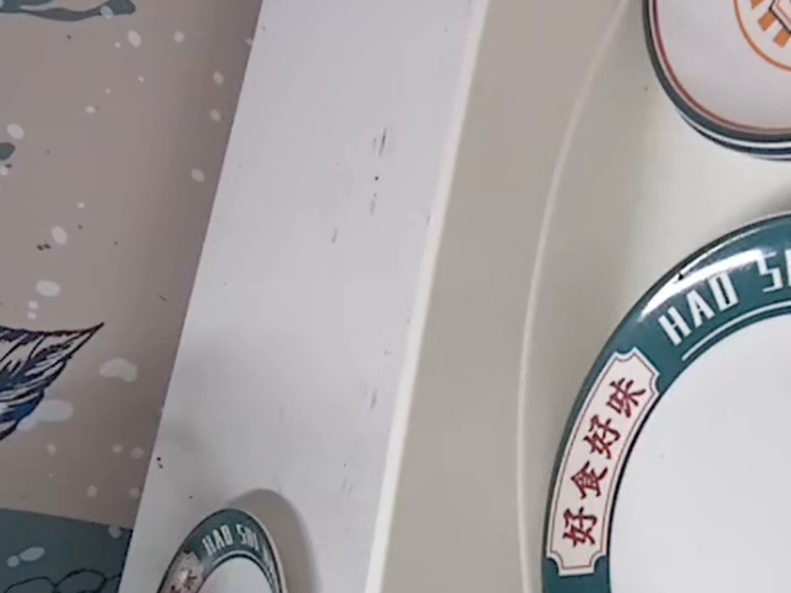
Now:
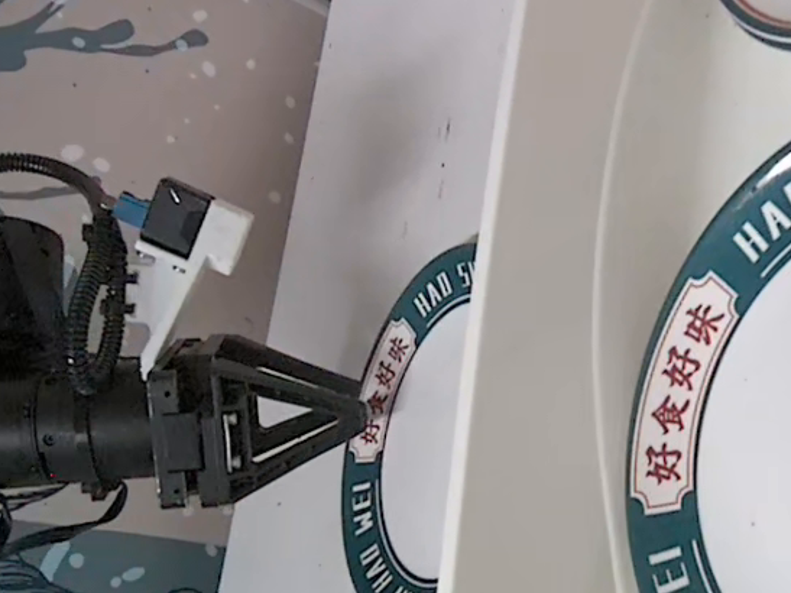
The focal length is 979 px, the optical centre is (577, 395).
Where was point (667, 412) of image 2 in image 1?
[585, 478]
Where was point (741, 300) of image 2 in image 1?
[662, 378]
